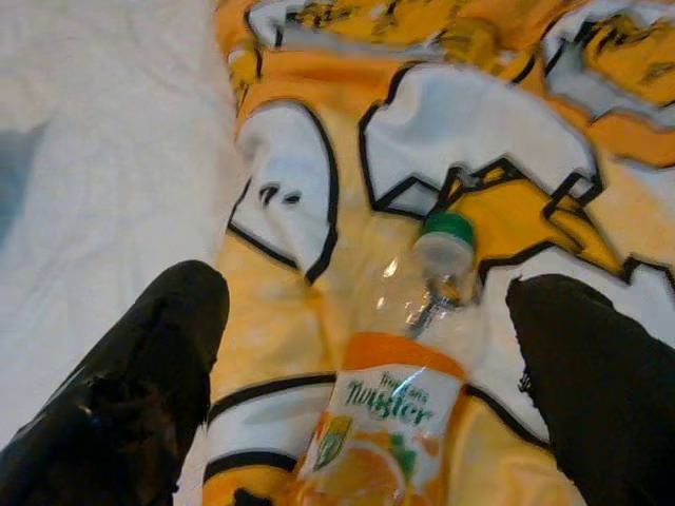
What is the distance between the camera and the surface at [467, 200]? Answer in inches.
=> 9.4 in
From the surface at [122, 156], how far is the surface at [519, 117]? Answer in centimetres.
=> 31.3 cm
